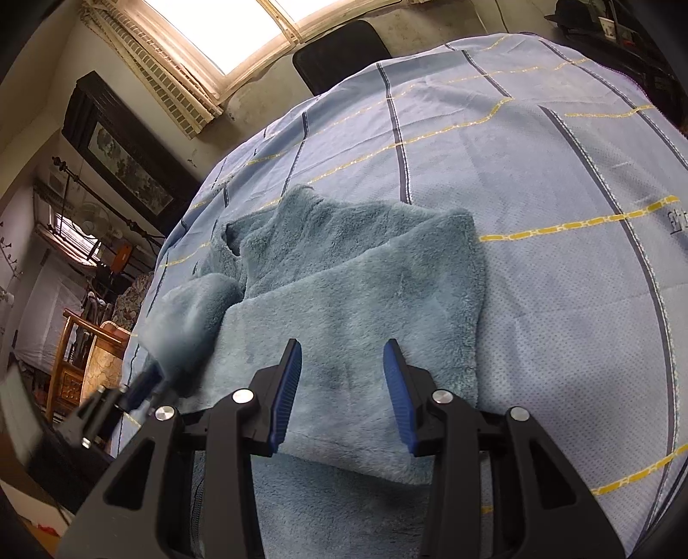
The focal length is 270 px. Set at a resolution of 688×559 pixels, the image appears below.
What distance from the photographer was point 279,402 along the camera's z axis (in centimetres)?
8.1

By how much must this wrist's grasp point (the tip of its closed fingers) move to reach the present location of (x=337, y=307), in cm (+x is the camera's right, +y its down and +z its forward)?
(-0.3, -2.1, 3.9)

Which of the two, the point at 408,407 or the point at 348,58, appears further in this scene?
the point at 348,58

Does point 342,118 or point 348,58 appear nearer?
point 342,118

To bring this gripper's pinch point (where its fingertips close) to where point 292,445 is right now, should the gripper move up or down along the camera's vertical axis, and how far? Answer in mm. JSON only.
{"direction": "down", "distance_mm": 54}

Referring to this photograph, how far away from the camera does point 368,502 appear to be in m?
0.10

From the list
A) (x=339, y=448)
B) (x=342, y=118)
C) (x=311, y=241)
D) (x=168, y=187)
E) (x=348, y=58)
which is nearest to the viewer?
(x=339, y=448)

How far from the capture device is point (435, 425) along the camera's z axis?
69 mm

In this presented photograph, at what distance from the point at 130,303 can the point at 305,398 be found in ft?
8.59

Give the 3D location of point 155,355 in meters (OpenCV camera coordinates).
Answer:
(-0.160, 0.063, 0.183)

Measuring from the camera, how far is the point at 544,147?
0.15 meters

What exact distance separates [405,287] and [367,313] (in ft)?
0.09

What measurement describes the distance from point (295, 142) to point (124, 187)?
1875 millimetres

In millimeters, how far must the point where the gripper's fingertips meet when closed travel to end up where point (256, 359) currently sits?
82

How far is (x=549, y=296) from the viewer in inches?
4.46

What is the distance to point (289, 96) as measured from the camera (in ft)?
3.68

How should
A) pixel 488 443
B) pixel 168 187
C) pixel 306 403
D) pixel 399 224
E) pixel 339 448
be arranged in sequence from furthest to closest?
pixel 168 187 > pixel 399 224 > pixel 306 403 > pixel 339 448 > pixel 488 443

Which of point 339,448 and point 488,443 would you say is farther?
point 339,448

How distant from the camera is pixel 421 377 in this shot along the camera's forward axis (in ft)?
0.30

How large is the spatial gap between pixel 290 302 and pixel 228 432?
0.429ft

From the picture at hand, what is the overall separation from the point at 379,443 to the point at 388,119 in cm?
35.6

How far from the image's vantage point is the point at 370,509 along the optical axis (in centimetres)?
9.5

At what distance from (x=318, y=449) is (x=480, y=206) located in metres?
0.19

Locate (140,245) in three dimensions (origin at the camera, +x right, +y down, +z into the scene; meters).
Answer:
(-1.962, -0.360, 2.046)

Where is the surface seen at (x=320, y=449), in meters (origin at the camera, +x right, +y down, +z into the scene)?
(-0.010, 0.086, 0.117)

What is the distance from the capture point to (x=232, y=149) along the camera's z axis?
1412 mm

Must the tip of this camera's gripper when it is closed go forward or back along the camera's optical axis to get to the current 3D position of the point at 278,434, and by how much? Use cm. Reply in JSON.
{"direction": "back", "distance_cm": 5.8}
